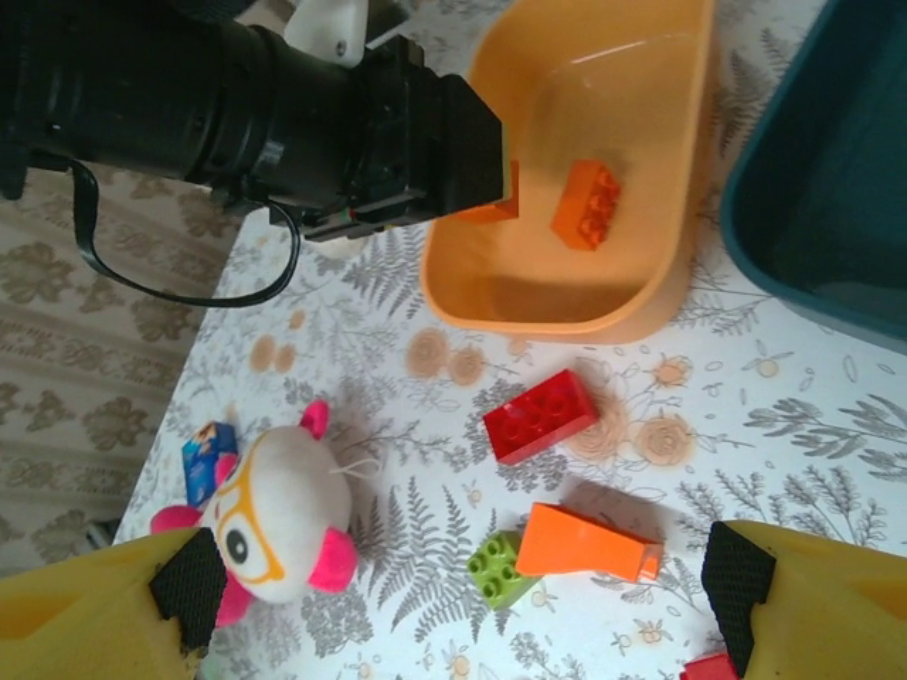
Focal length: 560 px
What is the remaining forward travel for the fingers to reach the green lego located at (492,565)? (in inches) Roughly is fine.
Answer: The green lego located at (492,565) is 6 inches ahead.
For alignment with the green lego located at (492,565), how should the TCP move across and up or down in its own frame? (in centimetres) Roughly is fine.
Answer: The alignment correction needed for the green lego located at (492,565) in the tool frame is 2 centimetres to the right and 18 centimetres down.
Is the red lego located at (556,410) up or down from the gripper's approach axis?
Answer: To aim directly at the red lego located at (556,410), the end effector must shift, in its own frame, down.
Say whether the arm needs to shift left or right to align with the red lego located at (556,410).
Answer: Right, no doubt.
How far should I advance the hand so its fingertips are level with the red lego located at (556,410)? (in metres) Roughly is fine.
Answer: 0.21 metres forward.
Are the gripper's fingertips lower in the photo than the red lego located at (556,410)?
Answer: Yes.
